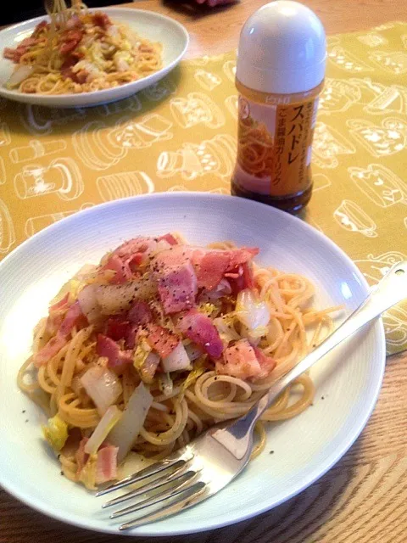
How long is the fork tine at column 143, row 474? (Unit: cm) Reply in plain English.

The estimated length of the fork tine at column 143, row 474 is 5.4 centimetres.

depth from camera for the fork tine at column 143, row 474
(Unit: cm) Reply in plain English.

From the lens, the fork tine at column 143, row 474 is about 41.8 centimetres away.

